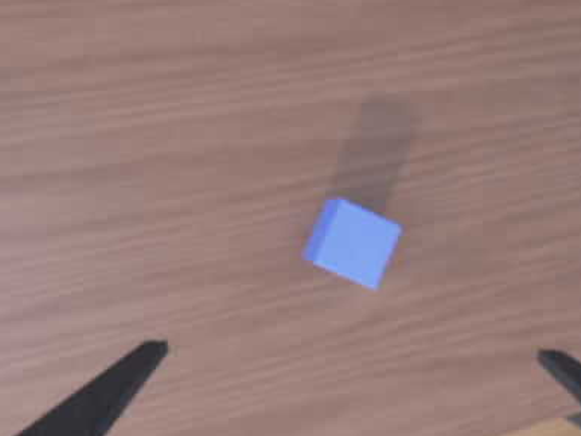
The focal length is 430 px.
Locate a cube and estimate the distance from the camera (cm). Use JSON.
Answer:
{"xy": [351, 241], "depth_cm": 23.8}

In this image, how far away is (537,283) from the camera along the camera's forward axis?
0.977 ft

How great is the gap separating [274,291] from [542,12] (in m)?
0.27

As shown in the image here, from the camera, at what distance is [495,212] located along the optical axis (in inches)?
11.53

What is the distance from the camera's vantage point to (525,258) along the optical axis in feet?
0.97

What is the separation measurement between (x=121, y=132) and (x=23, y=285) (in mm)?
104

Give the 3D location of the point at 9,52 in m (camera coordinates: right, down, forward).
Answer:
(-0.158, -0.093, 0.251)

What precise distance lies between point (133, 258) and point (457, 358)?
8.83 inches

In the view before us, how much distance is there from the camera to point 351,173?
10.96 inches

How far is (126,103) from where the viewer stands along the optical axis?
259 millimetres

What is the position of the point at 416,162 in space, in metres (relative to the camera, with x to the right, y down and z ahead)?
(0.086, -0.037, 0.285)

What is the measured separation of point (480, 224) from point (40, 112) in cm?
28.6

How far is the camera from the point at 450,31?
288 mm

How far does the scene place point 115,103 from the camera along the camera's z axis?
259mm

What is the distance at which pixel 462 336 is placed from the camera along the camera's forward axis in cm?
29.0
